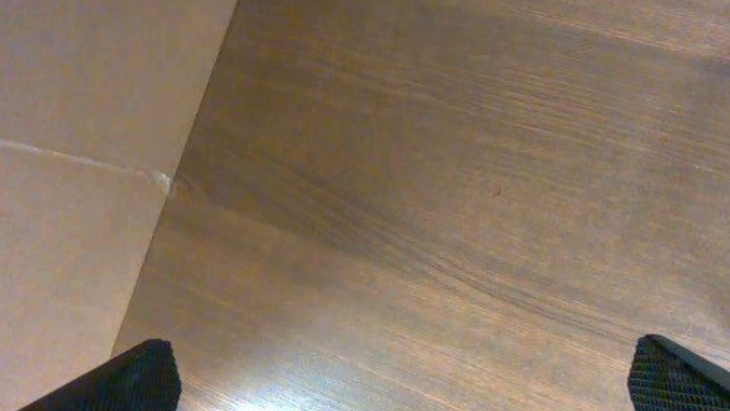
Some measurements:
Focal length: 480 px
<question>Give me the depth of the point at (x=210, y=252). Roughly is fine. Spell it out.</question>
<answer>fifty-five centimetres</answer>
<question>Give me the depth of the point at (x=472, y=340). Roughly is fine. Spell it out.</question>
<answer>forty-four centimetres</answer>
<question>Give me the depth of the point at (x=67, y=323). Roughly is fine. Spell it out.</question>
<answer>fifty-two centimetres</answer>
<question>Give me the depth of the point at (x=362, y=197). Roughly is fine. Spell it out.</question>
<answer>fifty centimetres</answer>
<question>Give me the depth of the point at (x=246, y=204). Roughly is fine. Spell it out.</question>
<answer>fifty-four centimetres</answer>
<question>Give me the depth of the point at (x=36, y=312). Roughly is fine. Spell it out.</question>
<answer>forty-nine centimetres</answer>
<question>Please tell me the depth of the point at (x=243, y=117) as seen from the camera. Roughly is fine. Spell it out.</question>
<answer>fifty-six centimetres</answer>
